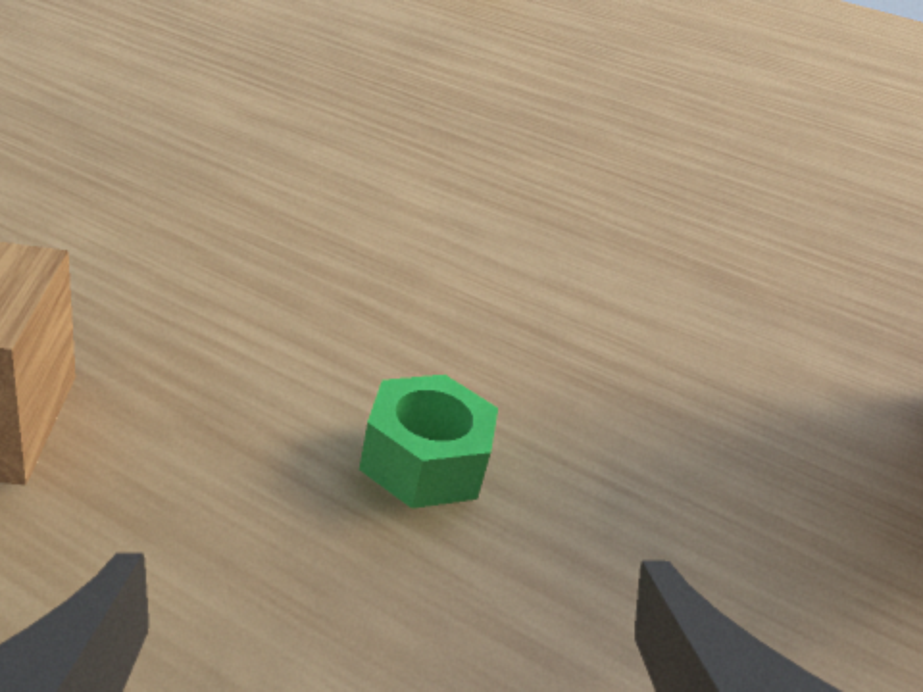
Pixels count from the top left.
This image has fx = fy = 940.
Distance from the fingertips to the spot at pixel (845, 664): 92 mm.
Relative to the jaws, the side-to-side position of the spot at pixel (600, 523) is 43 mm to the right.
For the TCP to aim directly at the nut at (422, 460), the required in-plane correction is 6 mm to the right and 6 mm up.
To be level with the nut at (422, 460), the gripper must still advance 40 mm.
